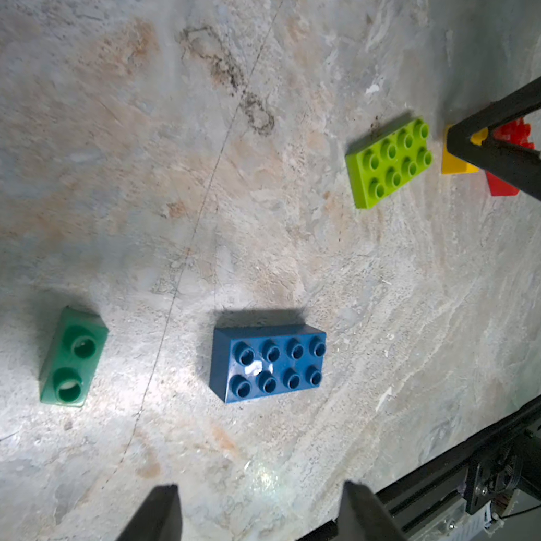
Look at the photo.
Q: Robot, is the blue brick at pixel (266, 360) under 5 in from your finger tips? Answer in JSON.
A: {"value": true}
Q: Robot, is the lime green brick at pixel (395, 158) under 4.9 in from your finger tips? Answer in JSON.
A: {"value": false}
